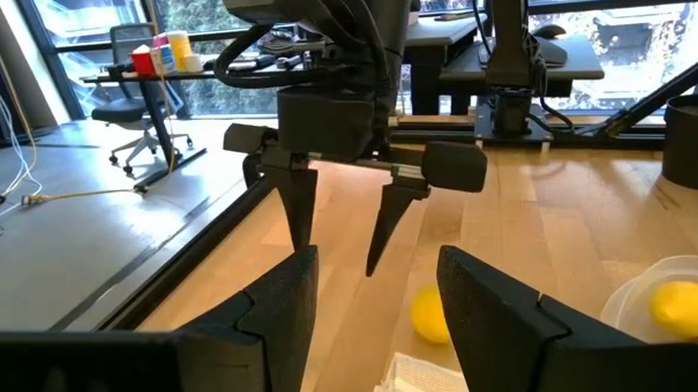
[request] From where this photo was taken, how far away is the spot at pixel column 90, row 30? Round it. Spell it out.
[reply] Three hundred fifty centimetres
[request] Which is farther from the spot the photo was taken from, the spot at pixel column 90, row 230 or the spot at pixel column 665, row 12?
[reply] The spot at pixel column 665, row 12
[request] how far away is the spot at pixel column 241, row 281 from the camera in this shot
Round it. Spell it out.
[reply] Forty centimetres
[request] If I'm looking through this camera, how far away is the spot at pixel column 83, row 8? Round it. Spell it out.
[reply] Three hundred forty-two centimetres
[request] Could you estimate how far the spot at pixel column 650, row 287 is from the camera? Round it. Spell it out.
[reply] Twenty-nine centimetres
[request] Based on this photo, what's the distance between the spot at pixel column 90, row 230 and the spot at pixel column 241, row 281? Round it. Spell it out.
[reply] Two hundred twenty-one centimetres
